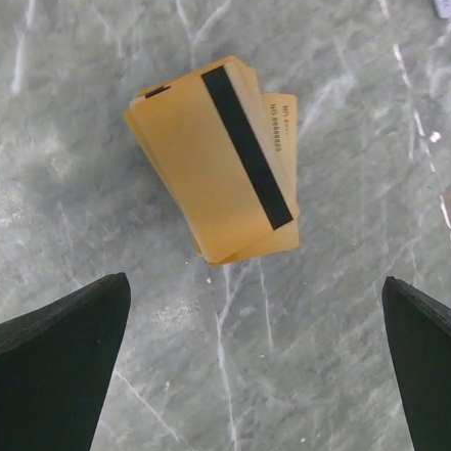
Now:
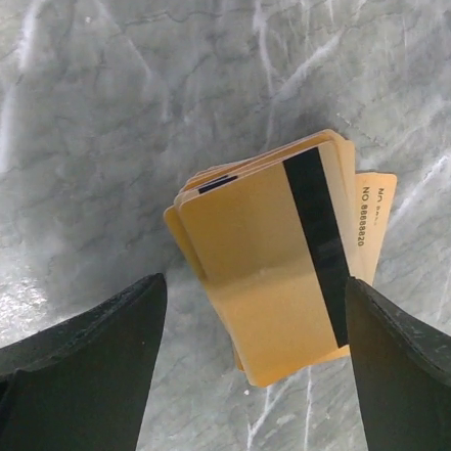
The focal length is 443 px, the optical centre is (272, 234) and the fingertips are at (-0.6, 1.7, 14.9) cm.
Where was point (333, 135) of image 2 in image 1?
[236, 60]
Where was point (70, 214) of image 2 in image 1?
[62, 122]
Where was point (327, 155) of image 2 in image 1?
[232, 72]
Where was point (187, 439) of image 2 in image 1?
[165, 323]
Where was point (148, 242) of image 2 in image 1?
[117, 145]
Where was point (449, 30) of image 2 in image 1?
out of view
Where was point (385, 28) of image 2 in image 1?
out of view
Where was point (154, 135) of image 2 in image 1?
[115, 67]
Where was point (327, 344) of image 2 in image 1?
[263, 226]
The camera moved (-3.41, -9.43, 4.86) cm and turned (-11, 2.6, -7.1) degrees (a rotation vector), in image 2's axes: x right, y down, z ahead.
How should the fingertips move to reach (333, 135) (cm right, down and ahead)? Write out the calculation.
Match in image 1: (236, 60)
Lens distortion: small
Corrected for the turn = (236, 60) rotated by (11, -2.6, 7.1) degrees = (241, -53)
Parallax in y = -53 − 135 = -188 px
Pixels from centre = -53 − 234 = -287 px
Depth = (focal length × move down − pixels from centre × move ahead) / parallax = (443 × (-9.43) − (-287) × 4.86) / (-188) = (-4177.49 − (-1394.82)) / (-188) = -2782.67 / (-188) = 14.8 cm
Right of the camera = (x − centre x) × depth / focal length = (333 − 272) × 14.8 / 443 = 2.0 cm
Down from the camera = (y − centre y) × depth / focal length = (135 − 234) × 14.8 / 443 = -3.3 cm
From the fingertips = (right, down, depth) − fingertips = (2.0, -3.3, 14.8) − (-0.6, 1.7, 14.9) = (2.6, -5.0, -0.1) cm
Would the fingertips close on that exact spot? no
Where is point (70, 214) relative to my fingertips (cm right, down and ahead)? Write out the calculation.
Match in image 1: (62, 122)
Lens distortion: small
Corrected for the turn = (62, 122) rotated by (11, -2.6, 7.1) degrees = (42, -8)
Parallax in y = -8 − 214 = -222 px
Pixels from centre = -8 − 234 = -242 px
Depth = (focal length × move down − pixels from centre × move ahead) / parallax = (443 × (-9.43) − (-242) × 4.86) / (-222) = (-4177.49 − (-1176.12)) / (-222) = -3001.37 / (-222) = 13.5 cm
Right of the camera = (x − centre x) × depth / focal length = (70 − 272) × 13.5 / 443 = -6.2 cm
Down from the camera = (y − centre y) × depth / focal length = (214 − 234) × 13.5 / 443 = -0.6 cm
From the fingertips = (right, down, depth) − fingertips = (-6.2, -0.6, 13.5) − (-0.6, 1.7, 14.9) = (-5.6, -2.3, -1.4) cm
Would the fingertips close on that exact spot? no
